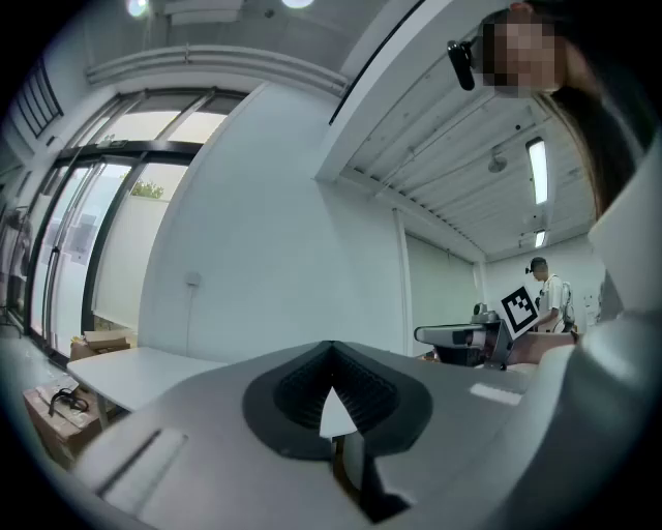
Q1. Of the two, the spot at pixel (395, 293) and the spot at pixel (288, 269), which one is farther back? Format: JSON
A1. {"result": "spot at pixel (395, 293)"}

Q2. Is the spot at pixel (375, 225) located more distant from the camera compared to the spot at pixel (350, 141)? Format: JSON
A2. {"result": true}

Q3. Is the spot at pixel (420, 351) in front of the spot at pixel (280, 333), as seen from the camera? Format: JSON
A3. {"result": false}

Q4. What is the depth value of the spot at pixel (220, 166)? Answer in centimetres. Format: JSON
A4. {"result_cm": 111.9}

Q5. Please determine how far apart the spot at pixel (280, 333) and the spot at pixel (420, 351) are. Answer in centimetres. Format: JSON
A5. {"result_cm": 178.2}

